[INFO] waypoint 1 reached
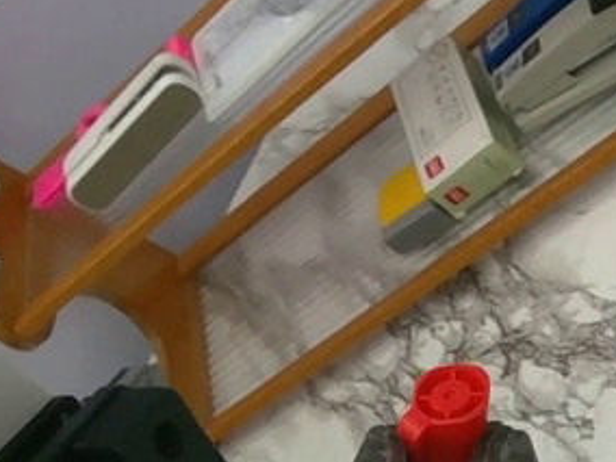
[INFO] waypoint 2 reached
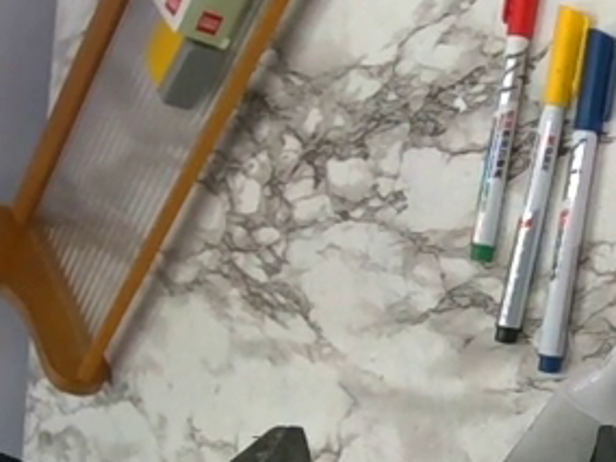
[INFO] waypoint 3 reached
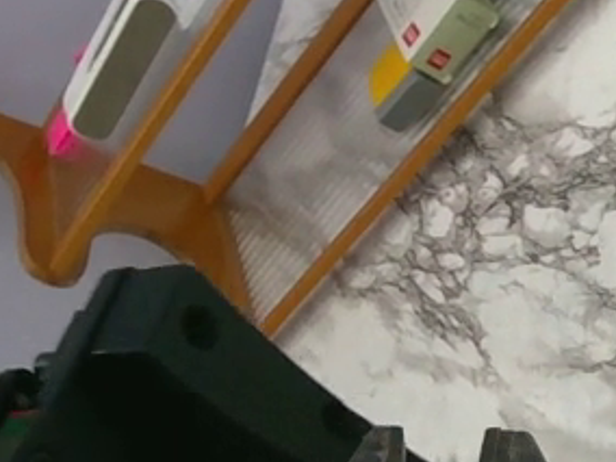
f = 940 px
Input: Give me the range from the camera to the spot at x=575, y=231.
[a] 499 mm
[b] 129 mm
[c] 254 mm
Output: a
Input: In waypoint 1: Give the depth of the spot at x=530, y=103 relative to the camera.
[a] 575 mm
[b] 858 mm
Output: a
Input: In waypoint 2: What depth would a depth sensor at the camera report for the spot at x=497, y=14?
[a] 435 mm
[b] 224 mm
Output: a
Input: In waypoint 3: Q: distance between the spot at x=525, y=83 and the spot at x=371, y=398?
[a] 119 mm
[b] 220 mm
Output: b
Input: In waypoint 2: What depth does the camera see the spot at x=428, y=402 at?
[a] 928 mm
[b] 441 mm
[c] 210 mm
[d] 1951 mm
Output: b
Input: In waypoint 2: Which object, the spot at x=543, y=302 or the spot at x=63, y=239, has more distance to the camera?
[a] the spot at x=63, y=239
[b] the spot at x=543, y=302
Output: a
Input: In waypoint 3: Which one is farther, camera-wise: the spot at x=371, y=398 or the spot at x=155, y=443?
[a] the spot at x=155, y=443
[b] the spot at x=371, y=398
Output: b
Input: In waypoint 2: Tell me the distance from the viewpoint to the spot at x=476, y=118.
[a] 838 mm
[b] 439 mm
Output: b
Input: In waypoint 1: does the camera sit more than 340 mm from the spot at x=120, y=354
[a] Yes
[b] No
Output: a
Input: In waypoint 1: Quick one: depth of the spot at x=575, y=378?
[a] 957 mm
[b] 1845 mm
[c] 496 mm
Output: c
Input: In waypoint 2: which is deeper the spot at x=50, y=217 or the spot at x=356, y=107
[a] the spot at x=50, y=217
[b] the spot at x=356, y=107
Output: a
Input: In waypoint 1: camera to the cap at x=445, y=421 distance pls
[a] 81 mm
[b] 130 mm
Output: b
